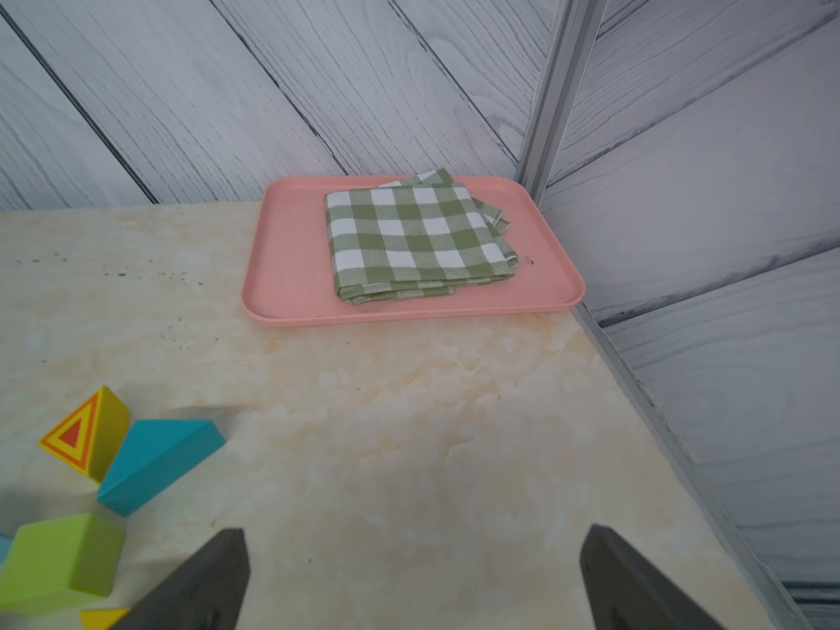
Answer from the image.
The remaining forward travel before the fingers are even with the green cube seen at 59,569 is 2.8 centimeters.
On the wrist cam picture, the green cube seen at 59,569 is away from where the fingers aim, vertically, by 6.2 centimeters down.
Centering the tool tip on the yellow block seen at 83,440 calls for a sideways translation of 17.9 centimeters left.
In this image, the depth of the yellow block seen at 83,440 is roughly 18.8 centimeters.
To grasp the green cube seen at 59,569, the jaws have to slide left.
